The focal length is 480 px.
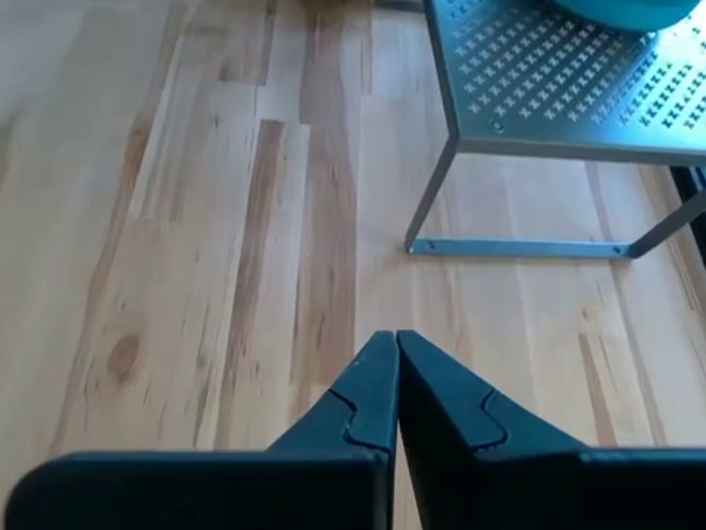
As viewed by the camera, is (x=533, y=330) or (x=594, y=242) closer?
(x=533, y=330)

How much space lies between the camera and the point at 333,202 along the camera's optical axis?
0.396 meters

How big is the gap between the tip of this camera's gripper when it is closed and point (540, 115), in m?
0.227

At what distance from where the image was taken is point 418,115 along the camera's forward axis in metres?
0.457

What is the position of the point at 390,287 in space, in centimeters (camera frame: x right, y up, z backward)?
(2.9, -1.8, -36.8)

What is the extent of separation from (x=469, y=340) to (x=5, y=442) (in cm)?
30.8

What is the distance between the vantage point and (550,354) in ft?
1.193

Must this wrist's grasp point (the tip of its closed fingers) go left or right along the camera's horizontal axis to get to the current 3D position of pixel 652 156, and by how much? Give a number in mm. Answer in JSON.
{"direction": "right", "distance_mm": 172}

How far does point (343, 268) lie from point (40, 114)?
0.281m

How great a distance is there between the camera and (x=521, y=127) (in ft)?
0.901

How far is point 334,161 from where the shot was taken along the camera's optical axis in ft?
1.364

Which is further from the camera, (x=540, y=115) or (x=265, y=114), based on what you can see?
(x=265, y=114)

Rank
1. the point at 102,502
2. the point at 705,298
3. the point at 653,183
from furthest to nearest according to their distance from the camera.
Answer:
the point at 653,183 > the point at 705,298 > the point at 102,502

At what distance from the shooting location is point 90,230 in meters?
0.351

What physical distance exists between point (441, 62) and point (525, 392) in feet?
0.773

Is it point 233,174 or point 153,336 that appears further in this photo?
point 233,174

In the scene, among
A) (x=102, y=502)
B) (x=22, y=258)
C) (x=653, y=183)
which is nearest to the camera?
(x=102, y=502)

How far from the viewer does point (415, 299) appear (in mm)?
367

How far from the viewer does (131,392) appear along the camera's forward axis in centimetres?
30.5

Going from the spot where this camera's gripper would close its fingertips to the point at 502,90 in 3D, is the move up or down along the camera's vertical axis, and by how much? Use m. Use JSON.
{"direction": "up", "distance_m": 0.124}

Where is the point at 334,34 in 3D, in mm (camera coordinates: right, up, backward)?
(-19, 237, -490)

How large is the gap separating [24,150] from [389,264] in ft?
0.984

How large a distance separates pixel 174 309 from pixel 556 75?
298 mm

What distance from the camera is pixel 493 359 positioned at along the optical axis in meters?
0.354

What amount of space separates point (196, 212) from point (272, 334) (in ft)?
0.382

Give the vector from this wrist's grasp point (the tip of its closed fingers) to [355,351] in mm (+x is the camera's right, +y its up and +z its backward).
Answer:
(-10, -43, -232)

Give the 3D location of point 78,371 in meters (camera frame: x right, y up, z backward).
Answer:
(-0.176, -0.069, -0.306)
